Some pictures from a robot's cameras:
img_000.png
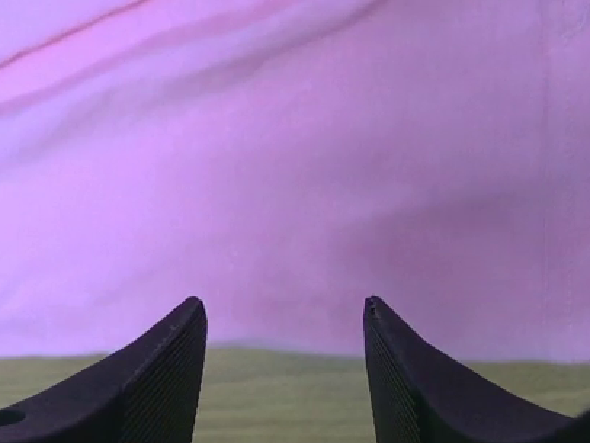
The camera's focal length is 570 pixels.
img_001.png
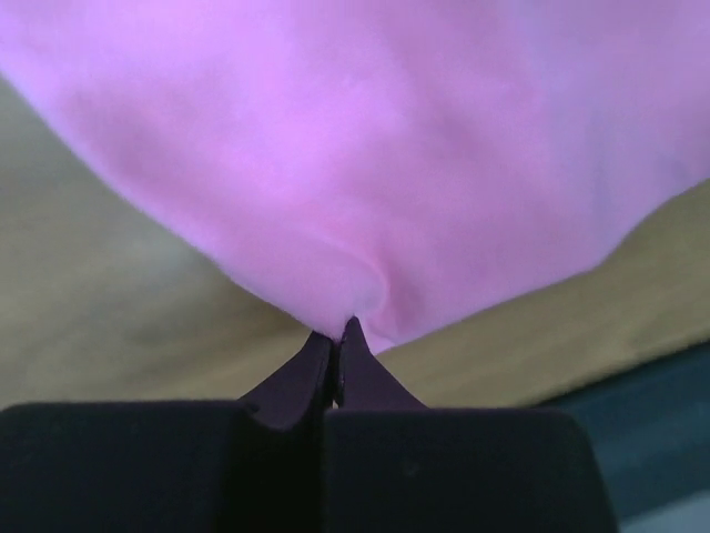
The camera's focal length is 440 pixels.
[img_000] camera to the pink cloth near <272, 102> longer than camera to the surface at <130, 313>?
Nope
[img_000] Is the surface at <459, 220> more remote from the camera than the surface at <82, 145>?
Nope
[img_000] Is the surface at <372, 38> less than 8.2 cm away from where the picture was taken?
Nope
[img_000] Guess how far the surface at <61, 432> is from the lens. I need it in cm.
6.7 cm
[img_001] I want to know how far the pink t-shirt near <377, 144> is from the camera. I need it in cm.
14.5 cm
